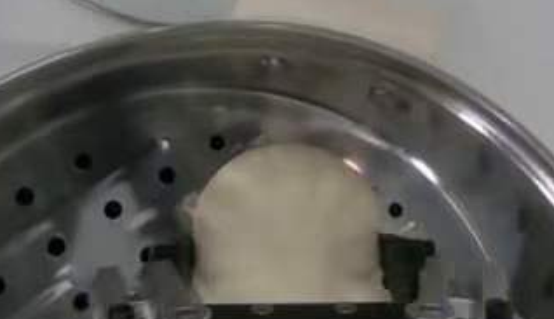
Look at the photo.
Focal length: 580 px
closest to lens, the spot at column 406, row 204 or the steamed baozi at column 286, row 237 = steamed baozi at column 286, row 237
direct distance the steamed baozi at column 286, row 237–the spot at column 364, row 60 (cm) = 8
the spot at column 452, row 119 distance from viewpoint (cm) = 20
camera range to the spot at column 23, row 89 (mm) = 183
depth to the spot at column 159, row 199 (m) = 0.23
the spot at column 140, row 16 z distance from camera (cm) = 38
